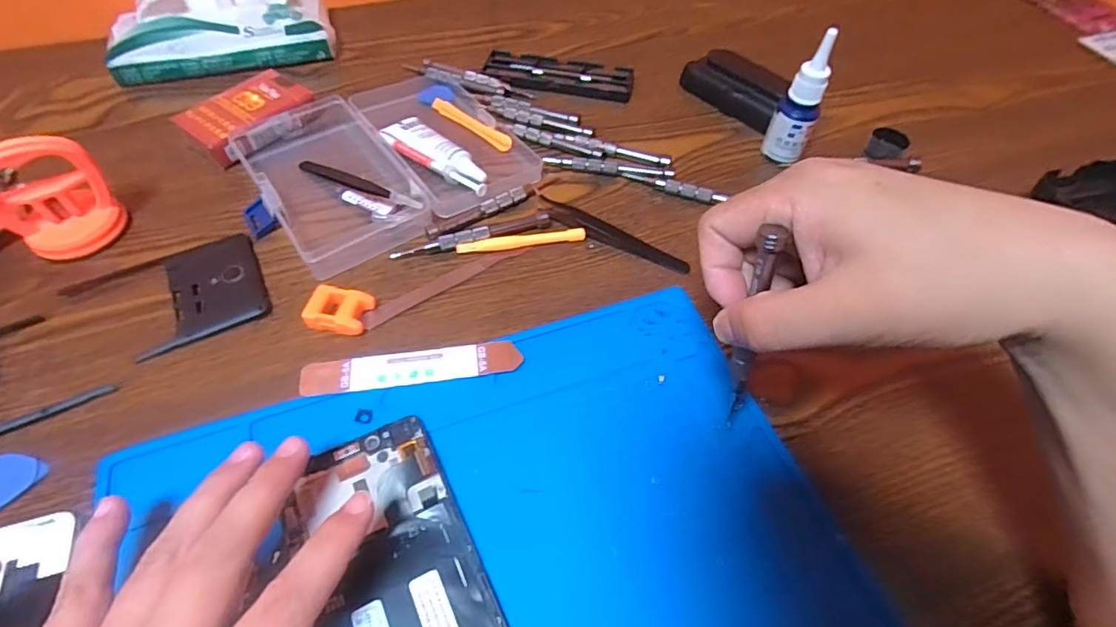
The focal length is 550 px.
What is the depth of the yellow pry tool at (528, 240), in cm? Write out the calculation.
Edges: (455, 250), (586, 233)
Actual span across the line of sight: about 8.7 cm
Span in pixels = sqrt((586 - 455)^2 + (250 - 233)^2) = 132 px
Distance from the camera = focal length * actual span / span in pixels = 550 * 8.7 / 132 = 36.2 cm
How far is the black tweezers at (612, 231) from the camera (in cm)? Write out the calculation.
Edges: (541, 200), (689, 271)
Actual span across the line of sight: about 10.9 cm
Span in pixels = sqrt((689 - 541)^2 + (271 - 200)^2) = 164 px
Distance from the camera = focal length * actual span / span in pixels = 550 * 10.9 / 164 = 36.6 cm
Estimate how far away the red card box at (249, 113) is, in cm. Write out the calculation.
Edges: (198, 144), (283, 75)
Actual span across the line of sight: about 8.3 cm
Span in pixels = sqrt((283 - 198)^2 + (144 - 75)^2) = 109 px
Distance from the camera = focal length * actual span / span in pixels = 550 * 8.3 / 109 = 41.9 cm
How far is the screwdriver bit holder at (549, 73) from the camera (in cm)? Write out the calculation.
Edges: (483, 65), (633, 86)
Actual span across the line of sight: about 13.0 cm
Span in pixels = sqrt((633 - 483)^2 + (86 - 65)^2) = 151 px
Distance from the camera = focal length * actual span / span in pixels = 550 * 13.0 / 151 = 47.4 cm
